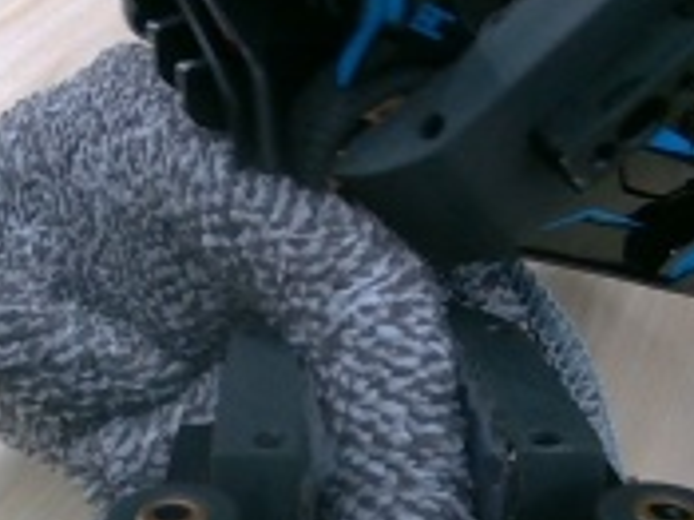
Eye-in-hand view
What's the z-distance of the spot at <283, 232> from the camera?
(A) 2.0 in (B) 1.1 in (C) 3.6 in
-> C
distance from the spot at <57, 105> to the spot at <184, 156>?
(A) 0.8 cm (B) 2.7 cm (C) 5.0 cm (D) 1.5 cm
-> B
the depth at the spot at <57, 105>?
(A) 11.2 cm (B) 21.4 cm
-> A
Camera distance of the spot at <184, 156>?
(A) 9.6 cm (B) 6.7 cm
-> A
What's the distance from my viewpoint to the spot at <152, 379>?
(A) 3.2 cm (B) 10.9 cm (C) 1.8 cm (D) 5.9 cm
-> B
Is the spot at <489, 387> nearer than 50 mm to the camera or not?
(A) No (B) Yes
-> A
